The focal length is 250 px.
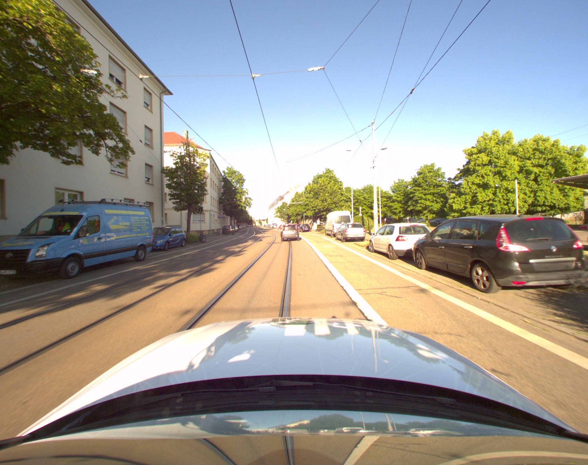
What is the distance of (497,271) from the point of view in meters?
5.11

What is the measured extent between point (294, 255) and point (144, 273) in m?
6.39

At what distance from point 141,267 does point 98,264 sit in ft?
4.68

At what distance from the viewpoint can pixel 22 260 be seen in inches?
282

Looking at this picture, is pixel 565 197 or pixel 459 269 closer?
pixel 459 269

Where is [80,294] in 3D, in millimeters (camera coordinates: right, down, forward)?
(-5119, 1464, 5919)

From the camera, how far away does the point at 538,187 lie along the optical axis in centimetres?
3227

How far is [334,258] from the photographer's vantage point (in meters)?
10.8

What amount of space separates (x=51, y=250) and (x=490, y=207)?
4463 cm

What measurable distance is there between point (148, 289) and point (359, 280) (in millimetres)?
5348

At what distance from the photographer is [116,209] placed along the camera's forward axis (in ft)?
33.7

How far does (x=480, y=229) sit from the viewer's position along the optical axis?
5.62 metres

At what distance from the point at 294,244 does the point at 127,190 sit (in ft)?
42.6

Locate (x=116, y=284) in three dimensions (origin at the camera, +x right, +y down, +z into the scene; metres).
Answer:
(-4.97, 1.42, 6.91)

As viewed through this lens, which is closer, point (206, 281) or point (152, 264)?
point (206, 281)

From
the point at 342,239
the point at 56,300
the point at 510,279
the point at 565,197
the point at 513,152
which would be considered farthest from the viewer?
the point at 513,152

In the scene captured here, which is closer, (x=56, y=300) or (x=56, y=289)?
(x=56, y=300)

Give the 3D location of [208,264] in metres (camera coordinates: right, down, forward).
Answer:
(-3.45, 1.26, 10.04)

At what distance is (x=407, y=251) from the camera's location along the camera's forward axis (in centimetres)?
975

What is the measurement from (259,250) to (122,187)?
1150 centimetres

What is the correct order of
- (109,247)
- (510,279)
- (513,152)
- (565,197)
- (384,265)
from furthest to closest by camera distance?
(513,152)
(565,197)
(109,247)
(384,265)
(510,279)

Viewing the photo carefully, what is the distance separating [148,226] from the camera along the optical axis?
1239 centimetres

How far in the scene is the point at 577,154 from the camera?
99.3 feet
